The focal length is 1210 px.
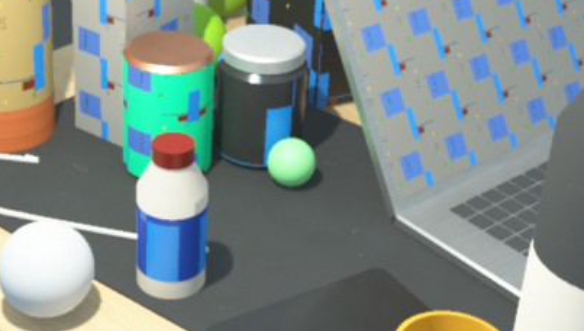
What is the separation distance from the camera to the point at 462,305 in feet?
2.932

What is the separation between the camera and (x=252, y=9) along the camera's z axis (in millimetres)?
1210

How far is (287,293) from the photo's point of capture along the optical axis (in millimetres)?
892

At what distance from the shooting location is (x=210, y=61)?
970 millimetres

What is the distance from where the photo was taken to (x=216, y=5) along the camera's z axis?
126.8 centimetres

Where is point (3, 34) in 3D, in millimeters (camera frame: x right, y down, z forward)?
(-232, -106, 977)

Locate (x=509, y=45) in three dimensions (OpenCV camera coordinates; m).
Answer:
(0.192, -0.106, 1.066)

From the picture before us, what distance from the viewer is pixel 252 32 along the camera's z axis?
102.2cm

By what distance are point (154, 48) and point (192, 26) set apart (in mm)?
103

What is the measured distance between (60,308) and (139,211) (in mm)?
86

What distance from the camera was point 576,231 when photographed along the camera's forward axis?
650 millimetres

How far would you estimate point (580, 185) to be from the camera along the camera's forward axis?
25.11 inches

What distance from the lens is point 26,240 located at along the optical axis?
2.704ft

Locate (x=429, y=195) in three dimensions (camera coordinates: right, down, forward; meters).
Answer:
(0.113, 0.024, 0.993)
